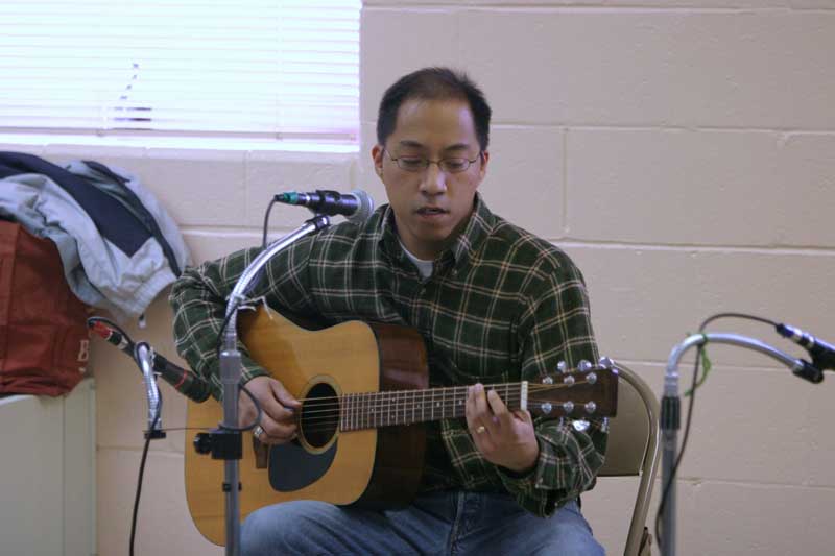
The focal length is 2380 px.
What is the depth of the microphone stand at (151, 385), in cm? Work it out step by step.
Opposite edges: (143, 342), (156, 439)
Actual span across the view ≈ 12.5 cm
Span in pixels = sqrt((156 - 143)^2 + (439 - 342)^2) = 98 px
Distance from the camera = focal length * actual span / span in pixels = 2380 * 12.5 / 98 = 303.6 cm
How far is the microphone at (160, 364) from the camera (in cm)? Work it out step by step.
Opposite edges: (91, 316), (208, 398)
Actual span across the view ≈ 18.5 cm
Span in pixels = sqrt((208 - 91)^2 + (398 - 316)^2) = 143 px
Distance from the camera = focal length * actual span / span in pixels = 2380 * 18.5 / 143 = 307.9 cm
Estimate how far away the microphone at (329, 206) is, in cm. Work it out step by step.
Opposite edges: (275, 195), (373, 208)
Actual span across the view ≈ 12.8 cm
Span in pixels = sqrt((373 - 275)^2 + (208 - 195)^2) = 99 px
Distance from the camera = focal length * actual span / span in pixels = 2380 * 12.8 / 99 = 307.7 cm
